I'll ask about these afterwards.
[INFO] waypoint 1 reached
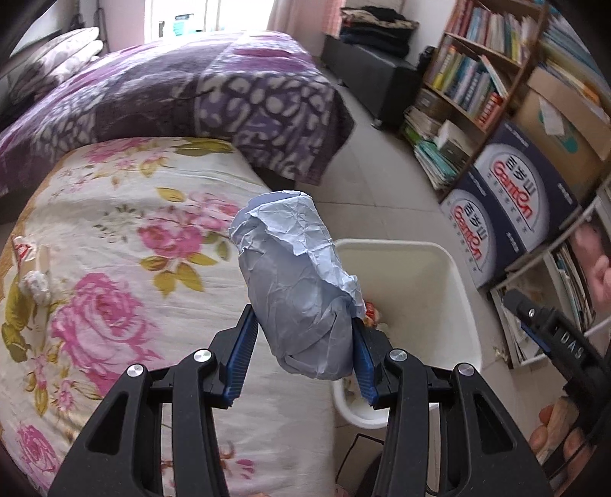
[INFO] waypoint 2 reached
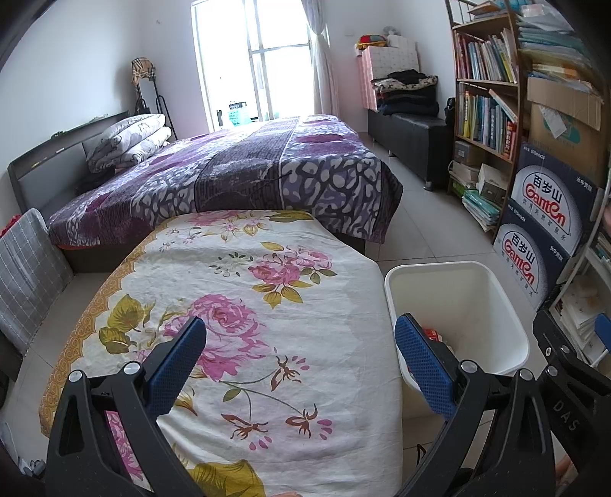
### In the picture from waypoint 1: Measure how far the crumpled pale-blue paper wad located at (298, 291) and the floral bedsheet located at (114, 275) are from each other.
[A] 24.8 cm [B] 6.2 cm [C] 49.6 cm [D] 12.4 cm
A

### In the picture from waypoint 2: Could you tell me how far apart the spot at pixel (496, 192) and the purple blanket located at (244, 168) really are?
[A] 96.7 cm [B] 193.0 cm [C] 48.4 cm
A

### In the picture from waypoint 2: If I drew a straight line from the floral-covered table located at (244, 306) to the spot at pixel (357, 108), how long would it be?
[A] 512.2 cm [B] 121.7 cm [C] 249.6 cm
C

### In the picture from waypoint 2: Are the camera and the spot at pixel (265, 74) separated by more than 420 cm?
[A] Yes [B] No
B

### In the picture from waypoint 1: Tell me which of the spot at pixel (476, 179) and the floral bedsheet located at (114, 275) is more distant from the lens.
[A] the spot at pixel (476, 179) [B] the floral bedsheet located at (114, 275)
A

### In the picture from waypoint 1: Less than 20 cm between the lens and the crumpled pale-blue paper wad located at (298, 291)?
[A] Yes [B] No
A

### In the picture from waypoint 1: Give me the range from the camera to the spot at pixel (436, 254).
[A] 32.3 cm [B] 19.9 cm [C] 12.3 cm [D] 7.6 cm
A

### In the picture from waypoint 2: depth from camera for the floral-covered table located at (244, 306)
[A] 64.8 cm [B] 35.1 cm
B

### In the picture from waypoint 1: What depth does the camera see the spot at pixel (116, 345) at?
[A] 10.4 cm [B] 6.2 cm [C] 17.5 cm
C

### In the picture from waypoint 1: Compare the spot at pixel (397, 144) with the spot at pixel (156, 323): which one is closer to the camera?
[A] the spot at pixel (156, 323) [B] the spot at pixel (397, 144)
A

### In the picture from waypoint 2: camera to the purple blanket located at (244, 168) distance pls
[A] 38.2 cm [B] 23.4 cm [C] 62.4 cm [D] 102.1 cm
C

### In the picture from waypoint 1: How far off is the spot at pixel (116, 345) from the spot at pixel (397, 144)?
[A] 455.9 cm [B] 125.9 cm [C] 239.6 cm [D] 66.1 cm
B

